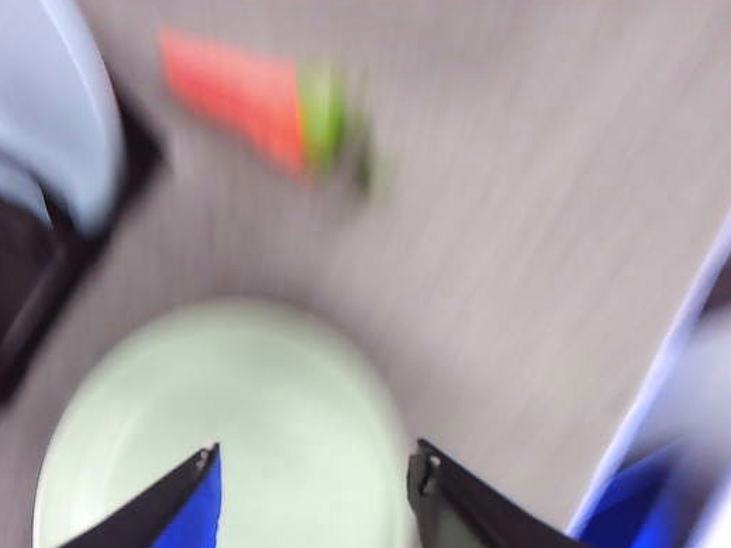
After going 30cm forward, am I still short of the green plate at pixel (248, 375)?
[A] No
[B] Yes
A
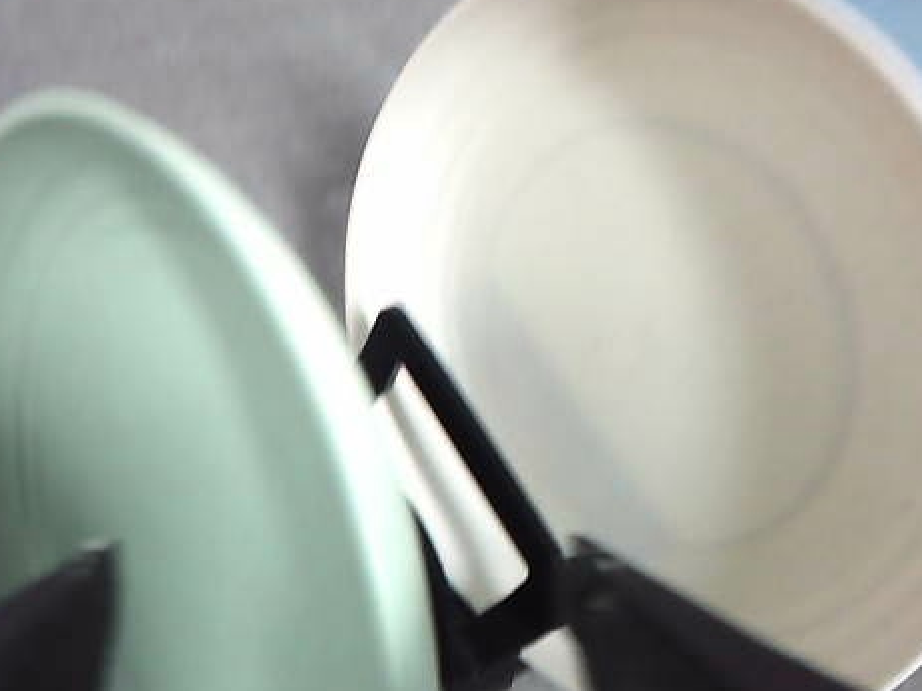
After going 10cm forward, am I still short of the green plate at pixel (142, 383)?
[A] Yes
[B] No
B
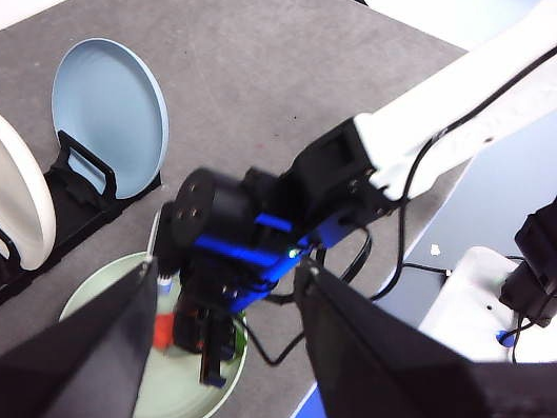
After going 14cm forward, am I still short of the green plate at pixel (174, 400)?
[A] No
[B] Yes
B
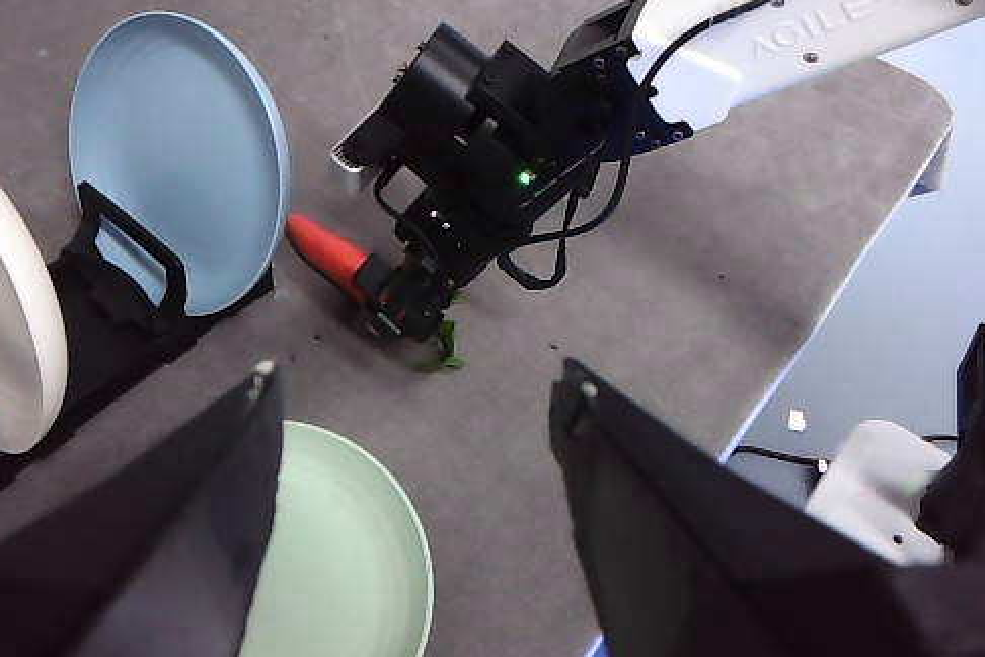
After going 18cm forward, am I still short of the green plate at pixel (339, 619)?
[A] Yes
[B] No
A
